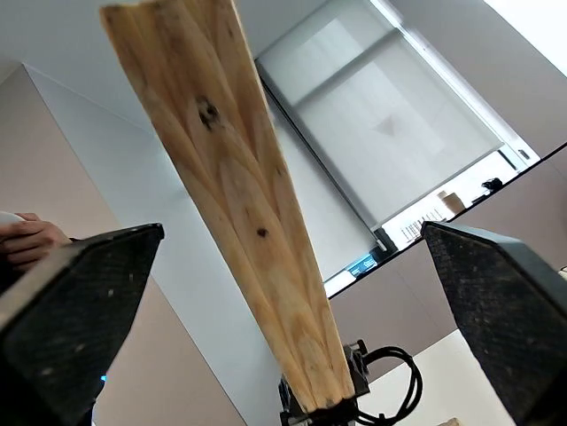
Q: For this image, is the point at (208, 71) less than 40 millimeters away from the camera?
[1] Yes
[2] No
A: [2]
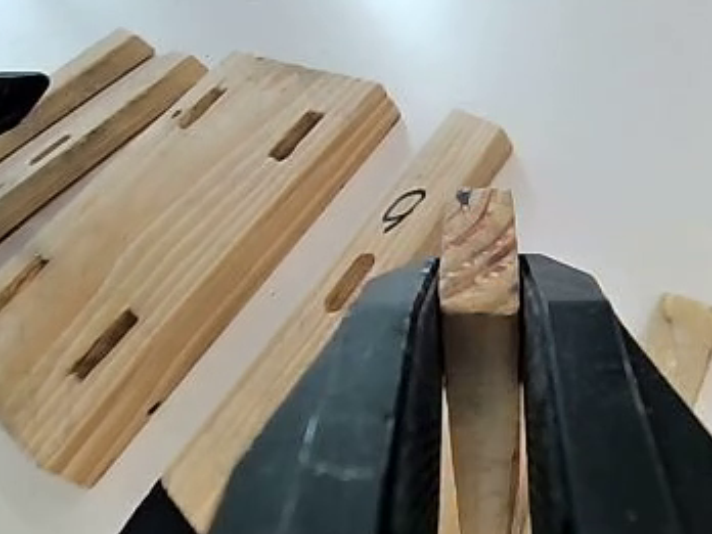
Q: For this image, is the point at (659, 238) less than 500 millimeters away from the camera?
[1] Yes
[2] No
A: [1]
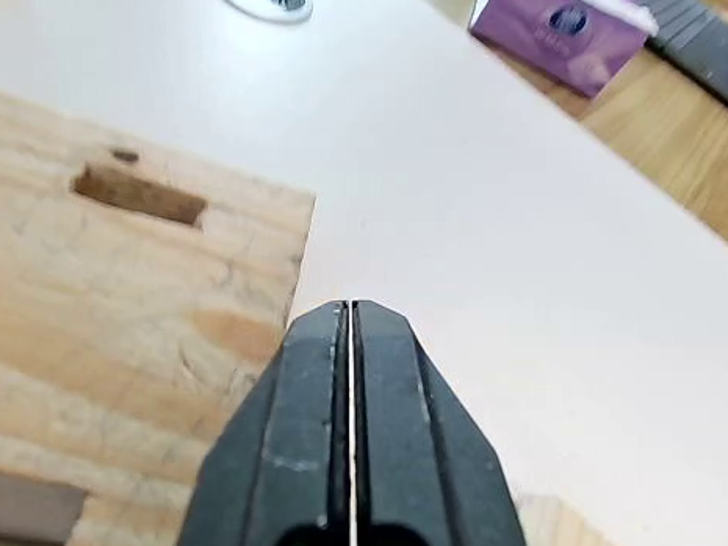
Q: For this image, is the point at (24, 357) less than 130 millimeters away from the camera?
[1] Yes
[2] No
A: [1]
